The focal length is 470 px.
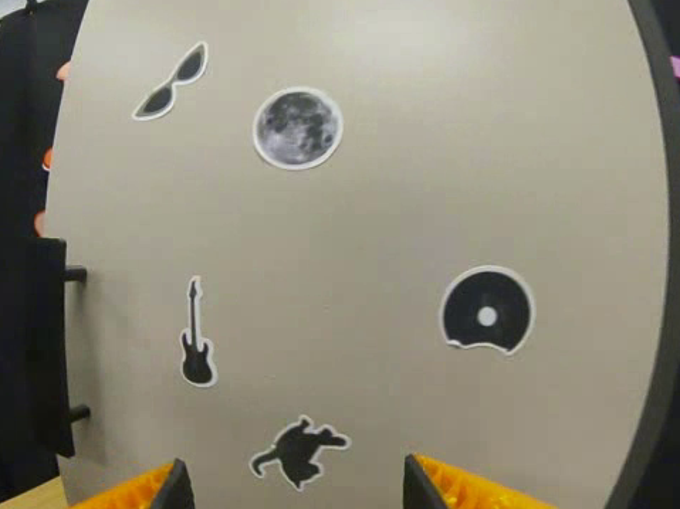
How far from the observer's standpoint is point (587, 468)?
193mm

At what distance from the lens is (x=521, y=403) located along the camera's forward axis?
20.6 centimetres

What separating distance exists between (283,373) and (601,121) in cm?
22.9

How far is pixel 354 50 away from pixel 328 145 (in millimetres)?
67

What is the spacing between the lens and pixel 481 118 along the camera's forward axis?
0.217 metres

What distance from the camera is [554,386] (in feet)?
0.665

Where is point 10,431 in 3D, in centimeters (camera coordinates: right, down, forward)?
(-70.9, 44.7, 73.0)

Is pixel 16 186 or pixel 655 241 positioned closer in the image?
pixel 655 241

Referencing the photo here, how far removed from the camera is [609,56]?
19.9 centimetres

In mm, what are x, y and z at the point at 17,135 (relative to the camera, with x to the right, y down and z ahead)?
(-677, -296, 759)

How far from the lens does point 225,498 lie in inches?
9.45

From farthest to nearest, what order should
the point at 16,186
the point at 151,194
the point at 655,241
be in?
the point at 16,186 → the point at 151,194 → the point at 655,241

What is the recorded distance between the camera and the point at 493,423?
8.22 inches

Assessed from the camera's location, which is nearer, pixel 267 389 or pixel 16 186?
pixel 267 389

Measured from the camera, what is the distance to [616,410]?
0.192 metres

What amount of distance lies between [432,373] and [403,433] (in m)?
0.040

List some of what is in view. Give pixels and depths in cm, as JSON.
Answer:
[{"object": "door", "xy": [399, 206], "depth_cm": 22.5}]

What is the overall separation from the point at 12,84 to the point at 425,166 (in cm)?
101.1
